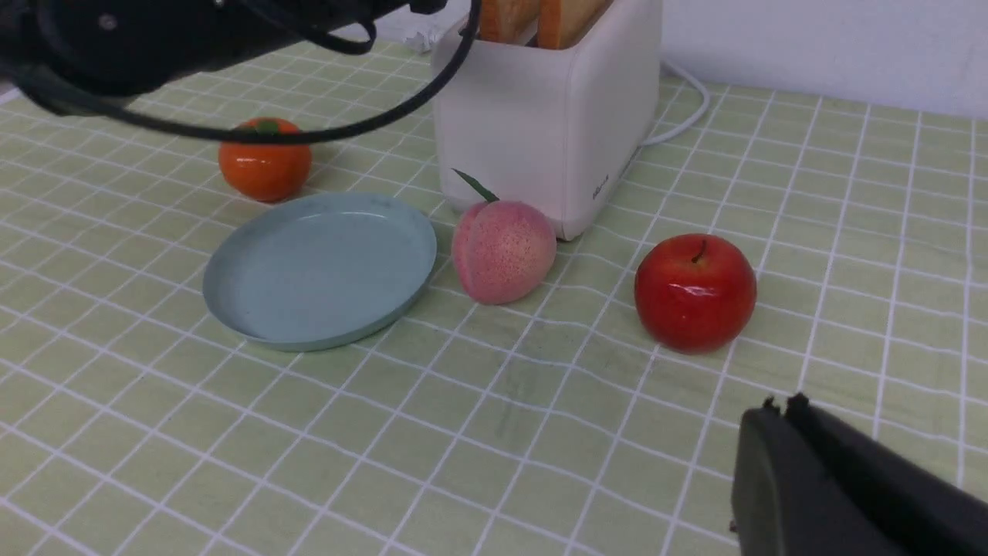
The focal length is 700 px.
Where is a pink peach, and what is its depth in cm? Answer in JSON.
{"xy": [505, 234], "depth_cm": 50.1}
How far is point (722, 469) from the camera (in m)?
0.424
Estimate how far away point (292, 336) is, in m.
0.527
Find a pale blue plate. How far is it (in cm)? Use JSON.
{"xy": [317, 275], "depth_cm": 57.9}
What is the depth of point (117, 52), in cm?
30.6
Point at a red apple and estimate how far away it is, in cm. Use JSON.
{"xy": [695, 276], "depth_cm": 45.3}
